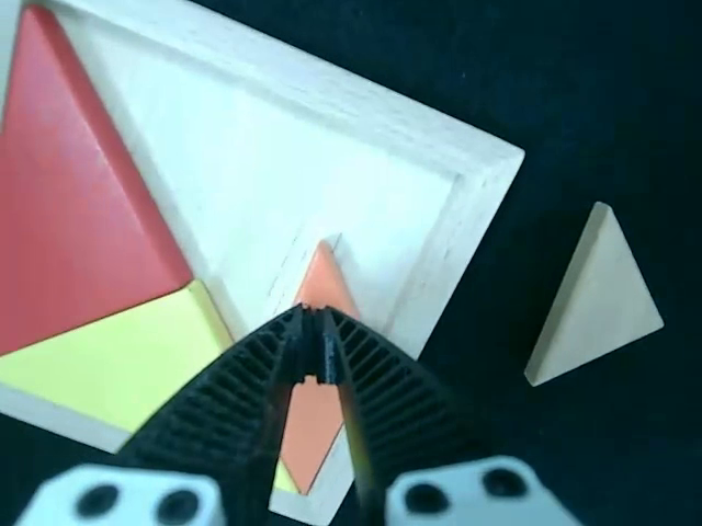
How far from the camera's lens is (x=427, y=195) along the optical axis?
0.12 metres

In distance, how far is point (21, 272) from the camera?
12.3 centimetres

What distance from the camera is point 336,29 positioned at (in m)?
0.11

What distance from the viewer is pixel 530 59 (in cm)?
11.0

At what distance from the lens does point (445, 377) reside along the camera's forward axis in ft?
0.45

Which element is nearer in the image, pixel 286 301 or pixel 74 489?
pixel 74 489

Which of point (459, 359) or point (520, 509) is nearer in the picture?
point (520, 509)

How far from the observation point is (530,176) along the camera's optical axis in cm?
11.8

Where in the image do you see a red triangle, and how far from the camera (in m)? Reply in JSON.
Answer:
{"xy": [78, 207], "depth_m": 0.118}

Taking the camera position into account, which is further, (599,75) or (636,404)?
(636,404)

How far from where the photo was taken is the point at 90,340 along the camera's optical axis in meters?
0.13

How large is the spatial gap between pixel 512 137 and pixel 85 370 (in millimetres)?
123

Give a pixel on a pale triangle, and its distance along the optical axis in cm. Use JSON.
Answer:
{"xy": [597, 296], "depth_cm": 11.9}

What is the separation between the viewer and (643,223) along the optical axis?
0.12 metres

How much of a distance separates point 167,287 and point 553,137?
99 millimetres

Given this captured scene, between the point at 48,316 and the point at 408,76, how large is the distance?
10.6 centimetres

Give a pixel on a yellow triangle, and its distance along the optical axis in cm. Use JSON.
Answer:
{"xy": [122, 362], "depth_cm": 13.1}

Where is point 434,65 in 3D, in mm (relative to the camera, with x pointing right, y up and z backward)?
(20, 42, -111)

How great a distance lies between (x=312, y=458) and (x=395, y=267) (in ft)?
0.19

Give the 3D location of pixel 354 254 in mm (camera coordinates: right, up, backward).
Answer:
(3, 0, -125)
